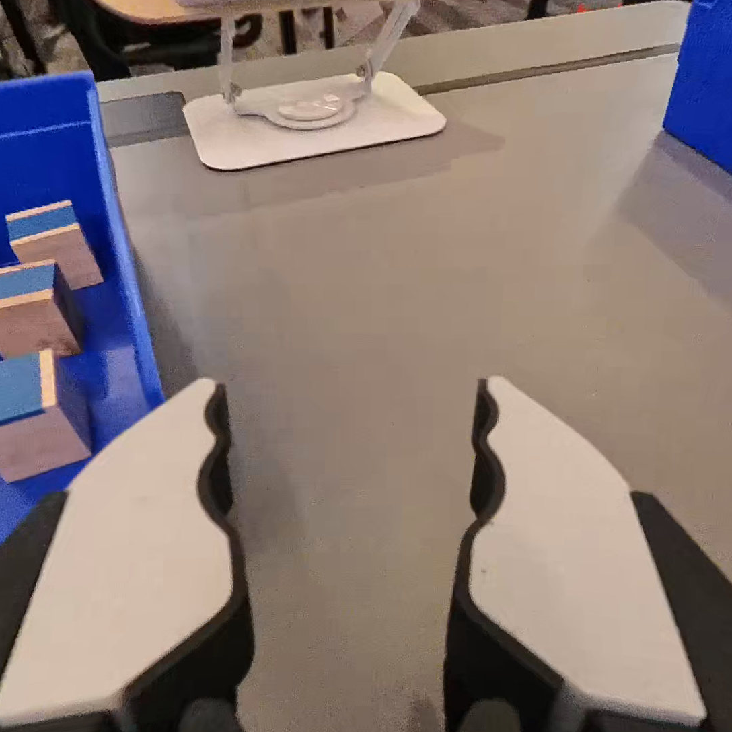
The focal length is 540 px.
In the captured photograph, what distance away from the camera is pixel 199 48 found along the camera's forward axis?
1728mm

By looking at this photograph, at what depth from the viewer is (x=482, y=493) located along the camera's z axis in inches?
3.96

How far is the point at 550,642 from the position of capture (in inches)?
2.51

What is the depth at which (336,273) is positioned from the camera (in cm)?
36.6

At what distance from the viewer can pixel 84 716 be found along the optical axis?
0.181 ft

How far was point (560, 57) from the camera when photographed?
0.655 m

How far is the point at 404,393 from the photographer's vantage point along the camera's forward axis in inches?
11.23

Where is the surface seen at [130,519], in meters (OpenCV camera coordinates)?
(-0.037, 0.024, 0.082)

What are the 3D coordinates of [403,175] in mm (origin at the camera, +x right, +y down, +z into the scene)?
(30, -151, 462)

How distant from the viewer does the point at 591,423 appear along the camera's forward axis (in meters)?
0.268

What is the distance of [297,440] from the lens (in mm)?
264

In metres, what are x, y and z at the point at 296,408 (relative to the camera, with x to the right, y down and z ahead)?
(-0.036, 0.024, 0.280)
